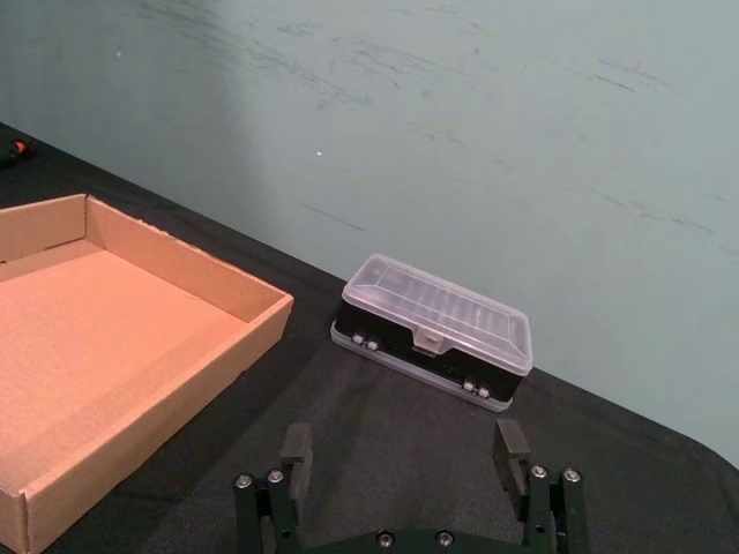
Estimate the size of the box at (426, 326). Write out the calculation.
True size ≈ 15.3 cm
Edge pixels: (343, 291), (528, 370)
Size in the image = sqrt((528 - 343)^2 + (370 - 291)^2) = 201 px
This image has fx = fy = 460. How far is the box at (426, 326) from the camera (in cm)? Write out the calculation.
Distance from the camera = focal length * true size / size in the image = 460 * 15.3 / 201 = 35.0 cm
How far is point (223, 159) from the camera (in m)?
0.768
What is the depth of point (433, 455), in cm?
30.2
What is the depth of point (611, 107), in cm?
55.7
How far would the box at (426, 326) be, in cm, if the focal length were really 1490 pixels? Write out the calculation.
Distance from the camera = focal length * true size / size in the image = 1490 * 15.3 / 201 = 113.4 cm
